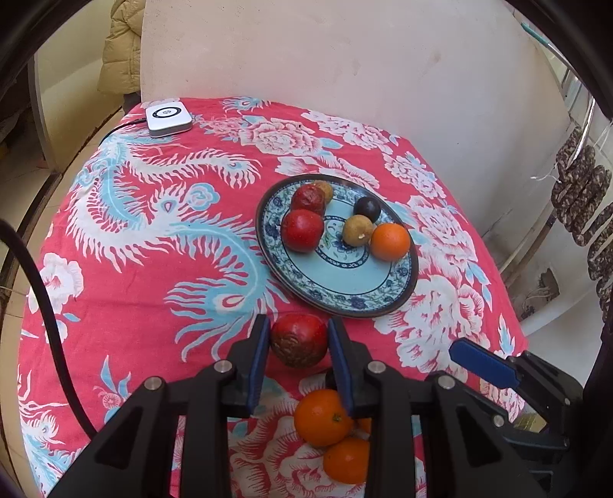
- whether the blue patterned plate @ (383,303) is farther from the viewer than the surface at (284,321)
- Yes.
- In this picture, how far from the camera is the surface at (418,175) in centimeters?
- 34.2 centimetres.
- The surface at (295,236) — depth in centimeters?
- 16.2 centimetres.
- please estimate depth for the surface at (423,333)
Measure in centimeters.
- 17.4 centimetres.
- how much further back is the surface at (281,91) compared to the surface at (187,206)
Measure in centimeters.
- 14.7 centimetres.
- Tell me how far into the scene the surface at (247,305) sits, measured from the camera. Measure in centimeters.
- 15.1 centimetres.
